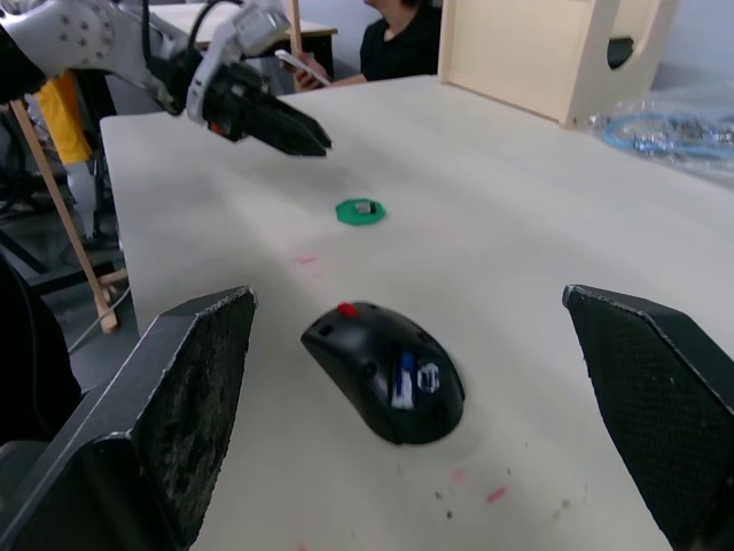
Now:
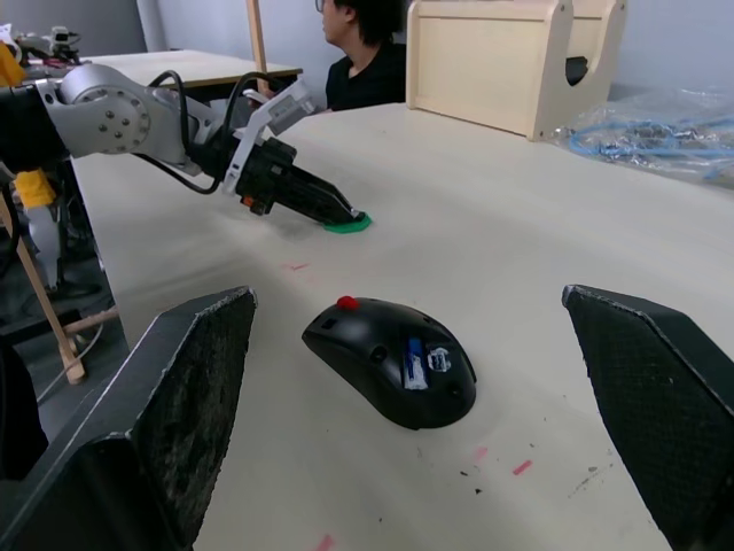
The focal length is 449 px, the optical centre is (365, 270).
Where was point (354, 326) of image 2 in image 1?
[350, 336]
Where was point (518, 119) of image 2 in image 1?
[552, 103]
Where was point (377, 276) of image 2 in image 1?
[383, 276]
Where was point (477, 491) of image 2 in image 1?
[449, 516]
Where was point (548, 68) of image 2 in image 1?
[589, 48]
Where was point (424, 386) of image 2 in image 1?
[410, 405]
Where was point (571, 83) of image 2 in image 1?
[612, 66]
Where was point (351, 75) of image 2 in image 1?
[386, 38]
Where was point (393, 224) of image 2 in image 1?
[407, 218]
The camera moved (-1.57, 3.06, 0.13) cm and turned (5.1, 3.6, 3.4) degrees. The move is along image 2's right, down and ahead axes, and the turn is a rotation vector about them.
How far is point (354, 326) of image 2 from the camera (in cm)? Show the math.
Same point in image 1: (350, 336)
Lens distortion: small
With the camera's turn undone = (350, 336) rotated by (-5.1, -3.6, -3.4) degrees = (326, 379)
Disparity in y = 379 − 326 = 53 px
Pixels from centre = 379 − 270 = 109 px
Depth = (focal length × move down − pixels from centre × move ahead) ÷ disparity = (449 × 3.06 − 109 × 0.13) ÷ 53 = (1373.94 − 14.17) ÷ 53 = 1359.77 ÷ 53 = 25.7 cm
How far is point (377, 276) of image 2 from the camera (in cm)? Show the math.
Same point in image 1: (383, 276)
Lens distortion: small
With the camera's turn undone = (383, 276) rotated by (-5.1, -3.6, -3.4) degrees = (356, 316)
Disparity in y = 316 − 276 = 40 px
Pixels from centre = 316 − 270 = 46 px
Depth = (focal length × move down − pixels from centre × move ahead) ÷ disparity = (449 × 3.06 − 46 × 0.13) ÷ 40 = (1373.94 − 5.98) ÷ 40 = 1367.96 ÷ 40 = 34.2 cm
